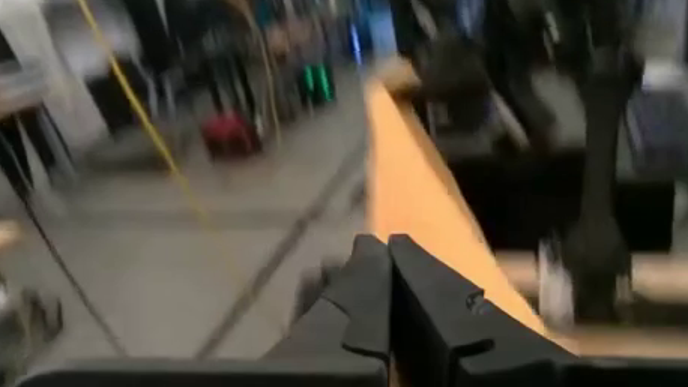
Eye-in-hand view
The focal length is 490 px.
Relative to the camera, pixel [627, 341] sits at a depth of 733 mm.
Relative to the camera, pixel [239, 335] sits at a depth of 2430 mm.
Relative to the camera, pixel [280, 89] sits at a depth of 5504 mm.
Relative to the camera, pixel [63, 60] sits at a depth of 4886 mm.
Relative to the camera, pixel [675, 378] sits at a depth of 35 mm.
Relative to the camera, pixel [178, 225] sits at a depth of 3735 mm.
